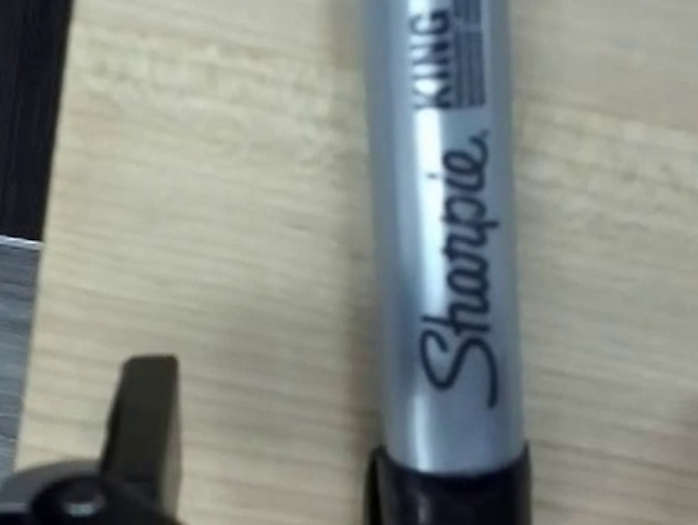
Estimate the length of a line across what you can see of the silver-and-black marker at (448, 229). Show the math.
Physical span ≈ 1.9 cm
Endpoints: (375, 231), (514, 228)
Span in the image = √((514 - 375)² + (231 - 228)²) = 139 px
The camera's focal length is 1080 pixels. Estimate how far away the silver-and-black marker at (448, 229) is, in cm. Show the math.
Depth = focal length × physical span / span in the image = 1080 × 1.9 / 139 = 14.8 cm
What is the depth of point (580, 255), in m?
0.172
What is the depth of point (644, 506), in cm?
18.2
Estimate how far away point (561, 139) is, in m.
0.167
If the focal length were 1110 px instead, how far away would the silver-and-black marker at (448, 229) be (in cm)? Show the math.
Depth = focal length × physical span / span in the image = 1110 × 1.9 / 139 = 15.2 cm
